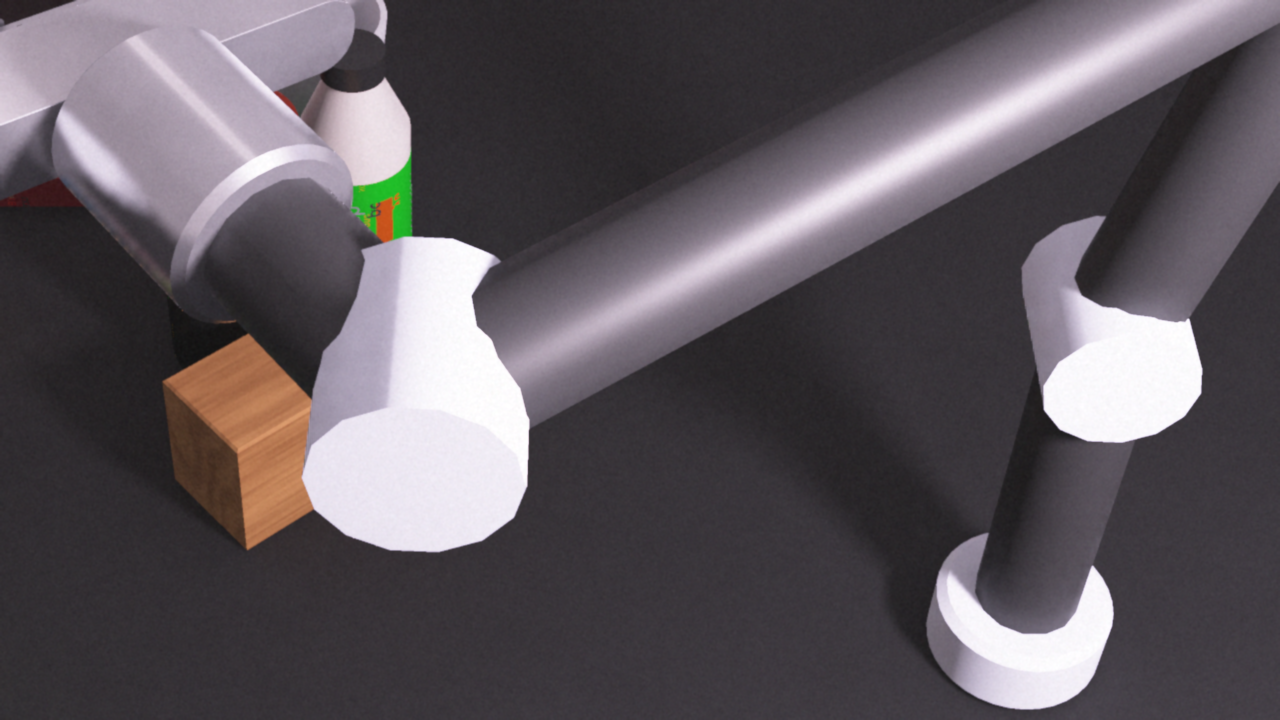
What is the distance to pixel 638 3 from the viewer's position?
1.264 m

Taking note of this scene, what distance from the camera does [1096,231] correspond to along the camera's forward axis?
32.21 inches

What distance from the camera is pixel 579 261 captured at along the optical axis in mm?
586

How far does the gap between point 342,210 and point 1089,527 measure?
38.9 cm

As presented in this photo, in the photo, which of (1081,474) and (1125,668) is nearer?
(1081,474)

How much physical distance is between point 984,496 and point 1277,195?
0.288 m

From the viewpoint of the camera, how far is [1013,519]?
88.5 centimetres

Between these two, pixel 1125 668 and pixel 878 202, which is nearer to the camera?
pixel 878 202

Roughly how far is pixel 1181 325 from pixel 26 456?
20.43 inches

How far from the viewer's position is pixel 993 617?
92.6 cm

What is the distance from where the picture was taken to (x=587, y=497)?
3.296 ft

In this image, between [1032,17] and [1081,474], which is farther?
[1081,474]

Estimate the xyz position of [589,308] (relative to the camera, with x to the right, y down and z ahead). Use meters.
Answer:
(-0.013, -0.014, 0.582)

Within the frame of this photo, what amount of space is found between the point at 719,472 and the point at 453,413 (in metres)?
0.478

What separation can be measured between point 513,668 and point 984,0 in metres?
0.552

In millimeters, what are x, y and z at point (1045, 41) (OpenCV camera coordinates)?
(115, -90, 624)

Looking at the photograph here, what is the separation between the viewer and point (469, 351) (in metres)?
0.568

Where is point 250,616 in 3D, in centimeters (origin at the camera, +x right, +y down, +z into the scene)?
(-16.7, 11.0, 94.6)

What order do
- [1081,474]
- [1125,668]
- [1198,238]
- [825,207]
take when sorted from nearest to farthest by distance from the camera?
[825,207], [1198,238], [1081,474], [1125,668]

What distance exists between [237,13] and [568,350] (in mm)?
170

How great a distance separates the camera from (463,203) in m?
1.136

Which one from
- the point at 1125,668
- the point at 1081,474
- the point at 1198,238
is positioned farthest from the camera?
the point at 1125,668

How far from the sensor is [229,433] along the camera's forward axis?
929 millimetres
